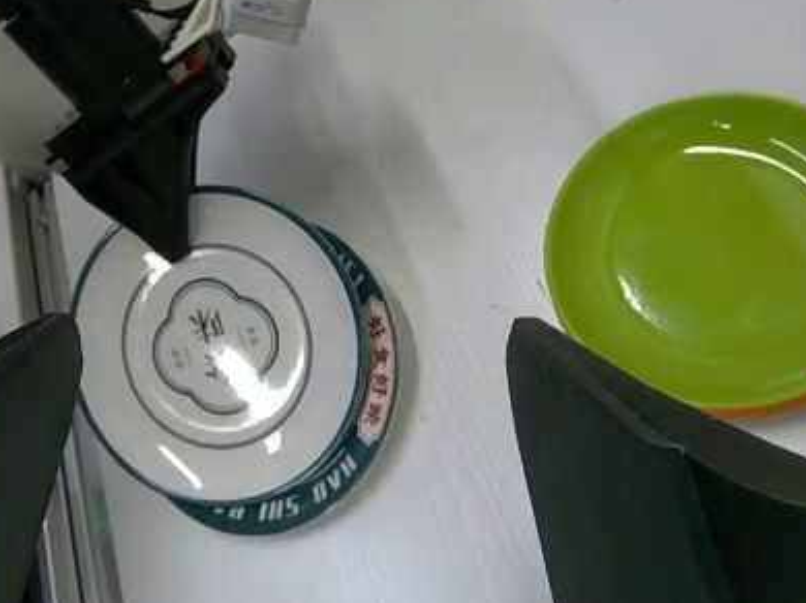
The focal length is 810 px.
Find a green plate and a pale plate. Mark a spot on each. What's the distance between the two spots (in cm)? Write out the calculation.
Green plate: at (732, 234), depth: about 37.8 cm
Pale plate: at (224, 358), depth: about 46.5 cm
Offset across the image: about 25.8 cm
Depth offset = 46.5 - 37.8 = 8.7 cm
Distance = sqrt(offset across the image^2 + depth offset^2) = sqrt(25.8^2 + 8.7^2) = 27.2 cm
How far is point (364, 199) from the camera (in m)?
0.498
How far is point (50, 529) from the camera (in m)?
0.506
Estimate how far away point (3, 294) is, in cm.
61.2
